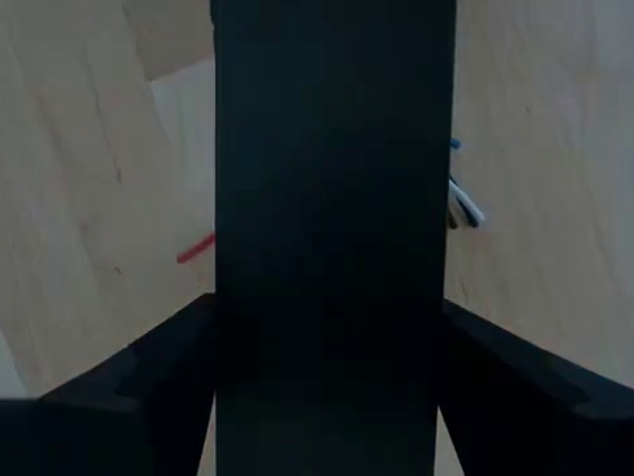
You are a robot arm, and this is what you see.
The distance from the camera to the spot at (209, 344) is 0.083m.
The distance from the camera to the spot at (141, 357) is 0.069m.
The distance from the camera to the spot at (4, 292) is 0.158m.
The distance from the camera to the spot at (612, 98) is 0.154m.
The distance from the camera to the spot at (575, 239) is 0.156m.
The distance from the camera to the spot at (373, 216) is 0.088m.
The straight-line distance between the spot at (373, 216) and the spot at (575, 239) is 0.104m.
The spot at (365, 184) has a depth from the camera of 0.087m.
